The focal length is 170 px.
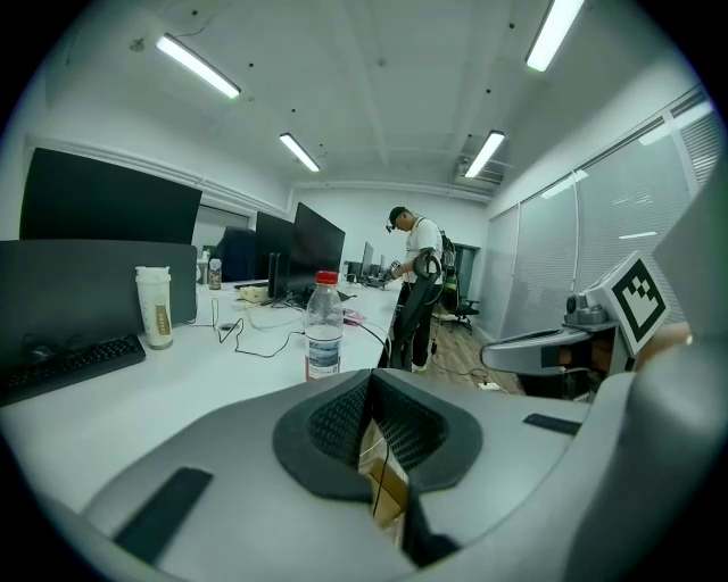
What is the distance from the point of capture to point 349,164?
353.0 cm

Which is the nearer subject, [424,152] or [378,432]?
[378,432]

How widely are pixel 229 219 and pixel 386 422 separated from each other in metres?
4.054

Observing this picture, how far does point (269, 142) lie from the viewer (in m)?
2.414

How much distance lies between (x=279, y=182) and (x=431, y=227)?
3.739 metres

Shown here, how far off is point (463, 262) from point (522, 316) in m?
2.181

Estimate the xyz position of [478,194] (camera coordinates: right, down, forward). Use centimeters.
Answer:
(236.1, -202.2, 305.1)

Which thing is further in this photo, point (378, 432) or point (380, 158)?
point (380, 158)

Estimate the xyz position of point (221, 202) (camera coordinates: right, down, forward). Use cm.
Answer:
(-250.1, -147.2, 222.3)

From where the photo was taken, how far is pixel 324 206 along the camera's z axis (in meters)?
3.818

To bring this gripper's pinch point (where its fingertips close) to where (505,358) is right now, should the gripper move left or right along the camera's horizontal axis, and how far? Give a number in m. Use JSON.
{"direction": "right", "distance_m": 0.117}

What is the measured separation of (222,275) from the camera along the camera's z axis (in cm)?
104.9

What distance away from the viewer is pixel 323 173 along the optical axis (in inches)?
146.49

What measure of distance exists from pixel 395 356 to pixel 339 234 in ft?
2.705

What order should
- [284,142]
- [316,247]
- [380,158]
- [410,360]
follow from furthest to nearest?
[380,158] > [284,142] > [410,360] > [316,247]

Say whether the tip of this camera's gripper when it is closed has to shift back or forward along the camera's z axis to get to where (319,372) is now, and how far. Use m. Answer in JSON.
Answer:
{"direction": "forward", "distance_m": 0.153}

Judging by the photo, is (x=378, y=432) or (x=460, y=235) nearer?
(x=378, y=432)

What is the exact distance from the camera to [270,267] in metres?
0.795

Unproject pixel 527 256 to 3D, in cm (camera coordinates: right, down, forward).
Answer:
(224.4, -46.2, 189.5)

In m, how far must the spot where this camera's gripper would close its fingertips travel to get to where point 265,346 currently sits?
0.436

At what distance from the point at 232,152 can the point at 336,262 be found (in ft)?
10.311

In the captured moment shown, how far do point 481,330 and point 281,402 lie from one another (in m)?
3.677

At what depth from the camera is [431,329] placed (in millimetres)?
2967

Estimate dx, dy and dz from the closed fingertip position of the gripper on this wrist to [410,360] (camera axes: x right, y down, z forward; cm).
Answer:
(24.7, 38.5, 87.6)

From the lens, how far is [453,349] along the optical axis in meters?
2.208

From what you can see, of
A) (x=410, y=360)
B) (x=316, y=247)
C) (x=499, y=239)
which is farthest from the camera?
(x=499, y=239)

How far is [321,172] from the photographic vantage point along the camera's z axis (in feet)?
12.117
